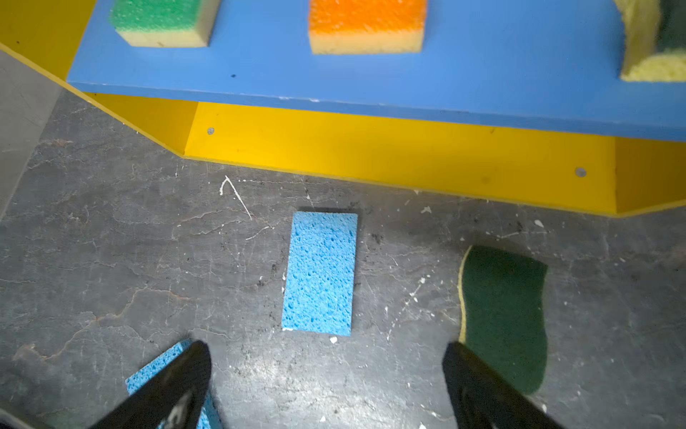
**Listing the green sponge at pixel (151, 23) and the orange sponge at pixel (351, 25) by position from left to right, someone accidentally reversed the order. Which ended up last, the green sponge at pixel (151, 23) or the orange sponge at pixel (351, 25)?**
the green sponge

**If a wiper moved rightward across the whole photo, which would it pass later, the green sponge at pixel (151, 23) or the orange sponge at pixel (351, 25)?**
the orange sponge

